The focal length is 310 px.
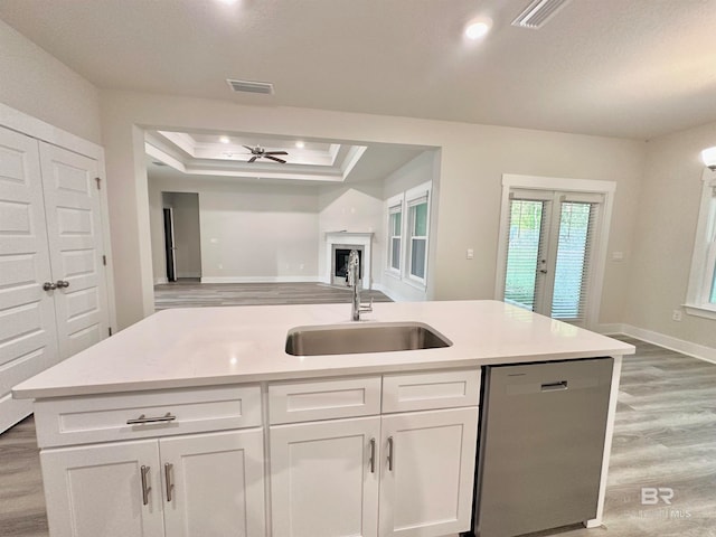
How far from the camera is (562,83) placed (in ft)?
8.80

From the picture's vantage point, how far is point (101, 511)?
103 centimetres

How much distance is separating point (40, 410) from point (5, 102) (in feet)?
7.68

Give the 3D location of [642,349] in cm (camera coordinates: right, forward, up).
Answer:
(356, 382, -101)

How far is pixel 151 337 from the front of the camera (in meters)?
1.36

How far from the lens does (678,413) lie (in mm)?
2447

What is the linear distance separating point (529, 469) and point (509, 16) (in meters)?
2.51

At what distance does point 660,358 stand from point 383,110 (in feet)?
14.0

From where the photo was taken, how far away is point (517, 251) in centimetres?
401

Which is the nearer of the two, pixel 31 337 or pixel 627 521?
pixel 627 521

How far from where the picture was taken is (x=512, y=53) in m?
2.26

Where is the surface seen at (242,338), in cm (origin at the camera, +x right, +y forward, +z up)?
(-52, 138, -31)

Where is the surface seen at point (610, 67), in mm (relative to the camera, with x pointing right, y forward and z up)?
(1998, 2418, 1590)

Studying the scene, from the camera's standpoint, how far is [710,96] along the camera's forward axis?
9.33 feet

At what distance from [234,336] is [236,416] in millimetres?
408

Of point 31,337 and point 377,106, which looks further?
point 377,106

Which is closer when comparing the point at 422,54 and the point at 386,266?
the point at 422,54

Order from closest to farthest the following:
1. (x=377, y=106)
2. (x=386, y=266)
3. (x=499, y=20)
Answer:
(x=499, y=20) → (x=377, y=106) → (x=386, y=266)

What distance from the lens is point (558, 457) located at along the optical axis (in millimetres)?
1357

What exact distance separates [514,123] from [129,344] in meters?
4.20

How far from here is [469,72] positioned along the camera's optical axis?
2.54 m

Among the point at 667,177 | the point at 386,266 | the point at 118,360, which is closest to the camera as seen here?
the point at 118,360

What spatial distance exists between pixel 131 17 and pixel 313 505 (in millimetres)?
2948
